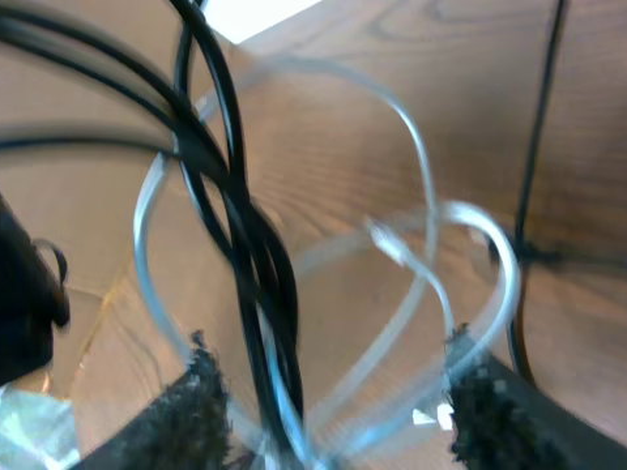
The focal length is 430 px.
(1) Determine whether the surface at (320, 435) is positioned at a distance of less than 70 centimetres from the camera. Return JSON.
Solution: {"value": true}
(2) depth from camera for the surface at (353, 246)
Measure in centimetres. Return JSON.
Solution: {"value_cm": 36.2}
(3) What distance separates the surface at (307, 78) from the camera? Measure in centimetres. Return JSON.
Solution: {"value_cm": 55.5}
